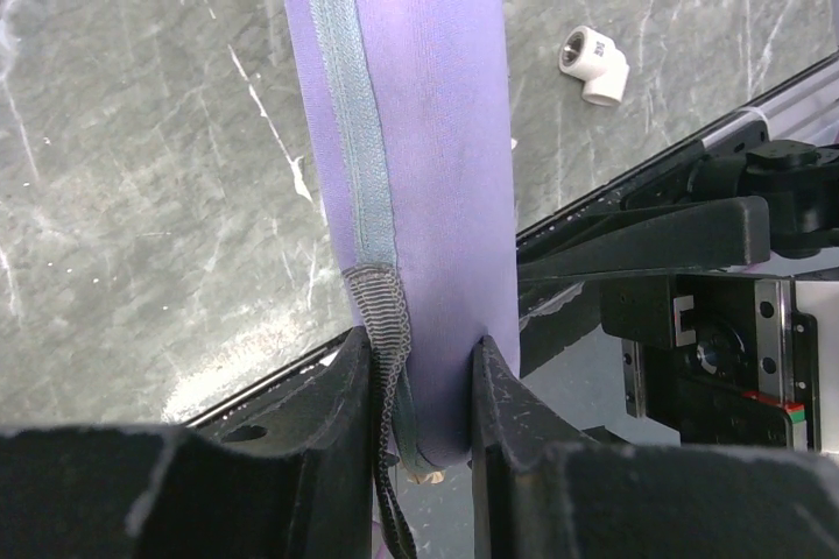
Q: To put the case at pixel column 428, row 175 where the white elbow fitting is, should it go right or left in the photo?
1. right 2. left
A: 1
Q: With respect to the image's vertical axis, is the case at pixel column 428, row 175 displaced down or up from the white elbow fitting?
1. down 2. up
A: 1
Q: When the white elbow fitting is the comparison point, does the case at pixel column 428, row 175 sit farther from the camera or closer to it?
1. farther 2. closer
A: 2
